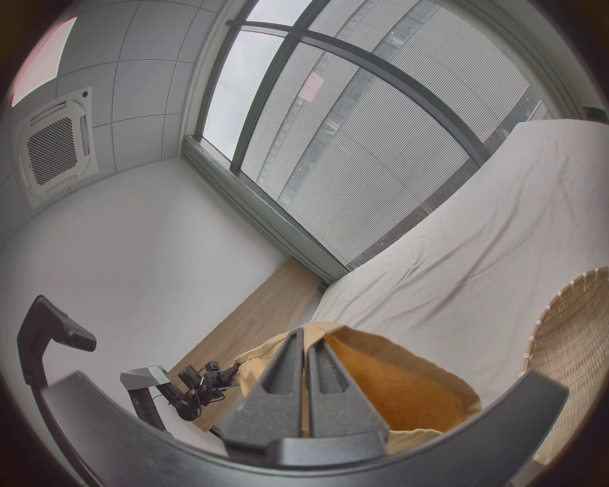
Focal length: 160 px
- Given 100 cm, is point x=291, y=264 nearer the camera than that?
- No
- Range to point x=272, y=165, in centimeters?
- ~145 cm
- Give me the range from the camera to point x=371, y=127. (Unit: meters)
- ~0.93 m
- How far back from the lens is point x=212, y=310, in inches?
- ~40 in
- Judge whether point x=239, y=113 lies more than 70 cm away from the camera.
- Yes
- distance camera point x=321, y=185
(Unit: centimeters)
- ~131 cm
